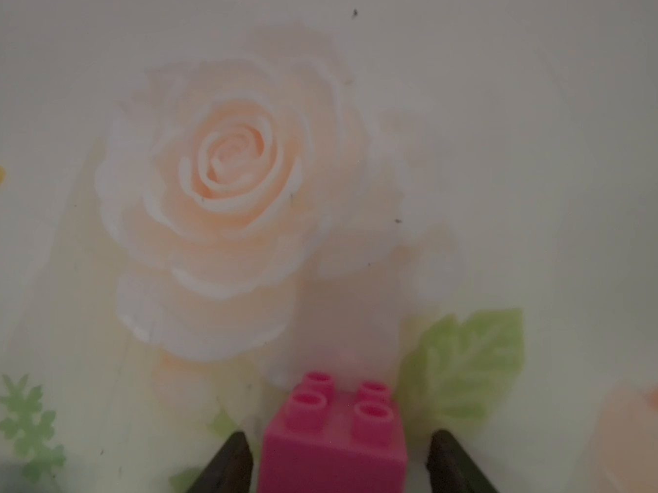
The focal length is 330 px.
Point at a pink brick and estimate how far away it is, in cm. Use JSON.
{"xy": [333, 461], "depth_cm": 7.4}
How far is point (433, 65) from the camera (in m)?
0.101
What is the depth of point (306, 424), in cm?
8.2
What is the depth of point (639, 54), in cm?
9.5
